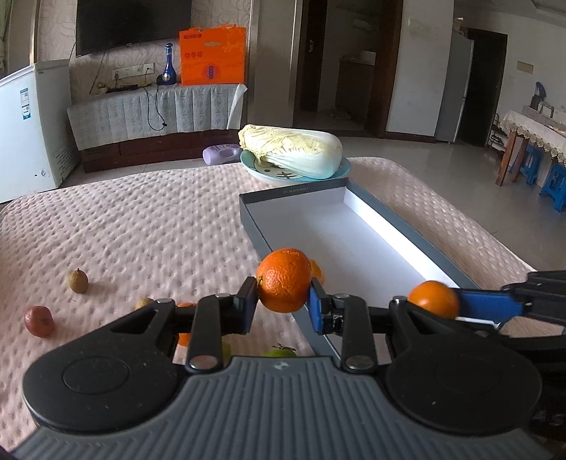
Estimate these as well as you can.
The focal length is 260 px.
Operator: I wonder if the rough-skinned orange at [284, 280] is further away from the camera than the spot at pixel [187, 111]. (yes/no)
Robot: no
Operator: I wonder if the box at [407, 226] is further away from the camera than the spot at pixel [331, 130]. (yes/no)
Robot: no
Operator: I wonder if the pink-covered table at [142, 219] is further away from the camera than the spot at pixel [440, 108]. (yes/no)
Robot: no
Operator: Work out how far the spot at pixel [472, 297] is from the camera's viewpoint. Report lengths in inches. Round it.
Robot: roughly 5 inches
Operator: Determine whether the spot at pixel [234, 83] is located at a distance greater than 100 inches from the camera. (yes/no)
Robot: no
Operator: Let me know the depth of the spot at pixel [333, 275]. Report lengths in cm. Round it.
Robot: roughly 28 centimeters
